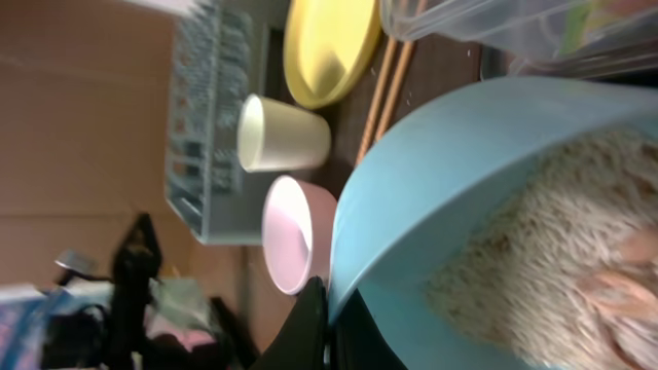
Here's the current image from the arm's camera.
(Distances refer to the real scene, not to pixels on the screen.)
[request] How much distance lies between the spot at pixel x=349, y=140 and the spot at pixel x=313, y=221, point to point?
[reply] 89mm
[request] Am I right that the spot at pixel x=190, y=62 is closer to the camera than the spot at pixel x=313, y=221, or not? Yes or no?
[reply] no
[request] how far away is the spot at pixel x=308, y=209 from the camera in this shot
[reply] 305mm
